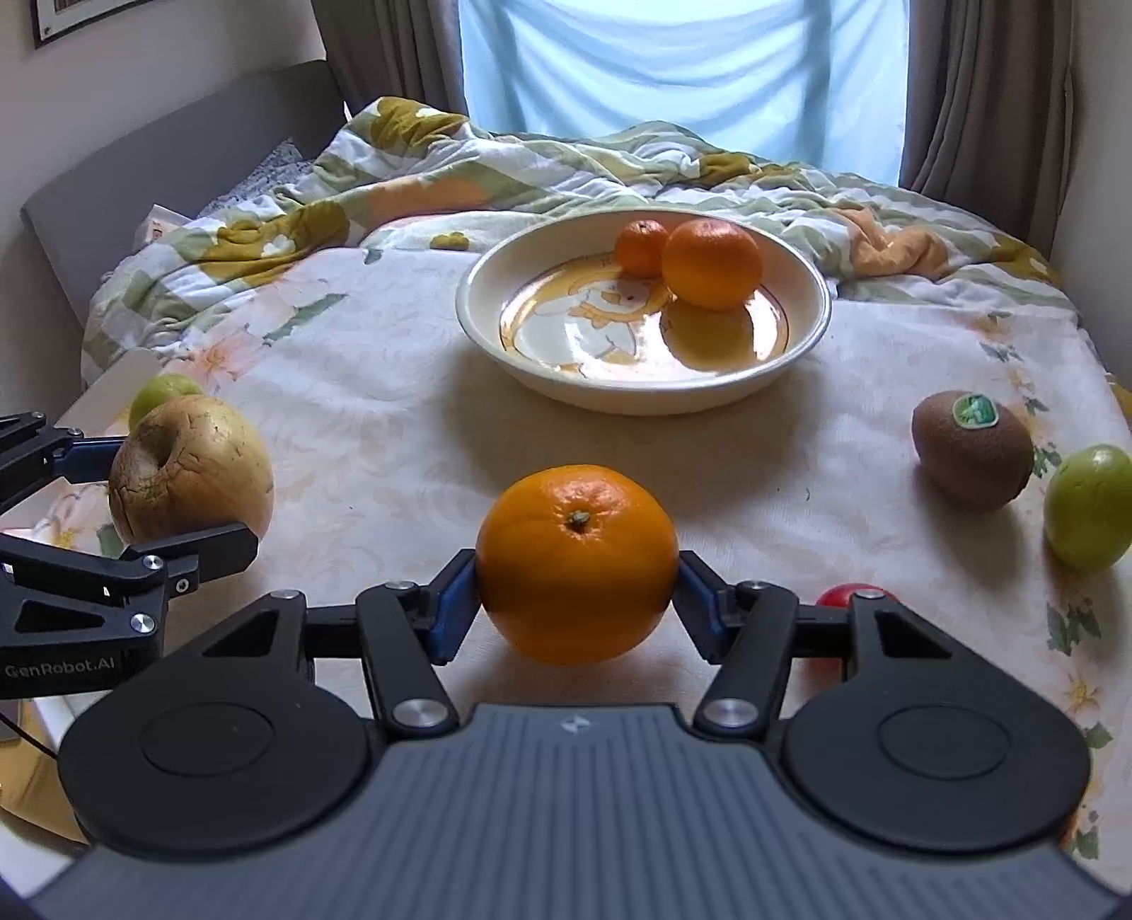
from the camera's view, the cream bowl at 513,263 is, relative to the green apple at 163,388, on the right.
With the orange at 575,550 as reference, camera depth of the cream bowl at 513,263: farther.
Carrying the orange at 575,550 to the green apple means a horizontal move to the left in the frame.
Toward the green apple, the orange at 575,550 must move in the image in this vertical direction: up.
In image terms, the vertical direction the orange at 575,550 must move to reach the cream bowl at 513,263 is up.
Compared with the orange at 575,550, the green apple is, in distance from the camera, farther.
